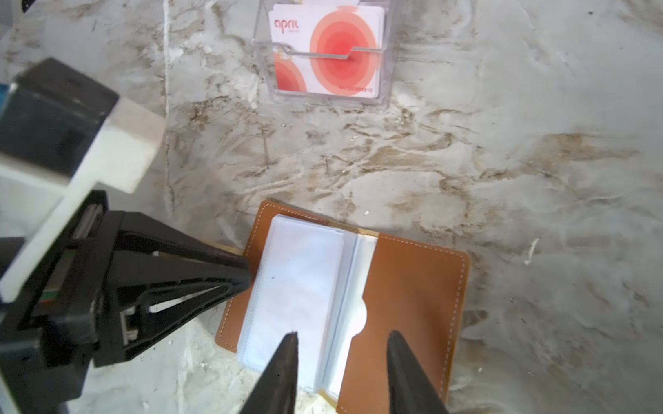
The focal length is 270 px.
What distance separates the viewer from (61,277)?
0.435 ft

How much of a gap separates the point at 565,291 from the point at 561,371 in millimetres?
42

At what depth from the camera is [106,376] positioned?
22.7 centimetres

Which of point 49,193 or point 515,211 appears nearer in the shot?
point 49,193

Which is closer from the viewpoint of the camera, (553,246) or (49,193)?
(49,193)

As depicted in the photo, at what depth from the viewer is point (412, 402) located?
66mm

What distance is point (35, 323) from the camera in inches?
4.64

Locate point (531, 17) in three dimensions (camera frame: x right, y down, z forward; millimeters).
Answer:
(159, -142, 204)

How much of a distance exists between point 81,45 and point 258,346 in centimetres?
37.9

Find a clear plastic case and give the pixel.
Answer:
[389, 33]

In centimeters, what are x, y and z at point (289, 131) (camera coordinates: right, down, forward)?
(-3.5, -6.1, 23.4)

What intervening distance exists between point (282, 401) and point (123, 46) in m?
0.381

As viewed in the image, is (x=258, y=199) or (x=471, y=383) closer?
(x=471, y=383)

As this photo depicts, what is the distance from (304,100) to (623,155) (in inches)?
9.17

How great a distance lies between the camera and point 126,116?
11.1cm

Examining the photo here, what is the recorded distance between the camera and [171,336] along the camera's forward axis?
22.1 centimetres

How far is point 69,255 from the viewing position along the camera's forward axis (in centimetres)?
14.1

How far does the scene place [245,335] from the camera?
0.649 feet
